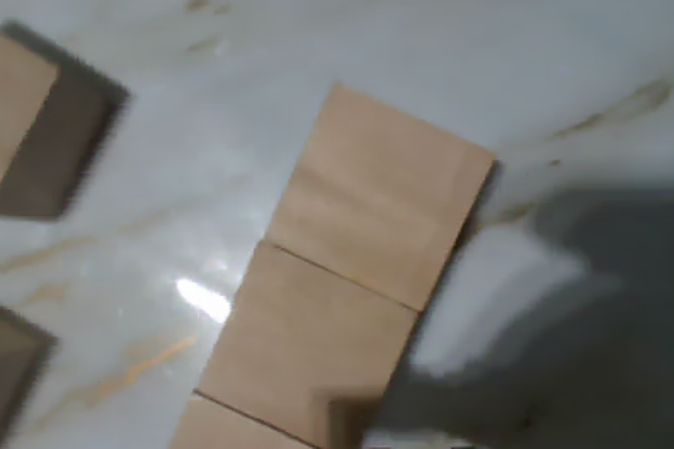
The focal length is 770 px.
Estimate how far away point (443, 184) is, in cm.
25.8
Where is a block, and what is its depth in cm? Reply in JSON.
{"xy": [388, 176], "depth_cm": 26.0}
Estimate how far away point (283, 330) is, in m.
0.265
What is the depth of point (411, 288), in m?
0.261
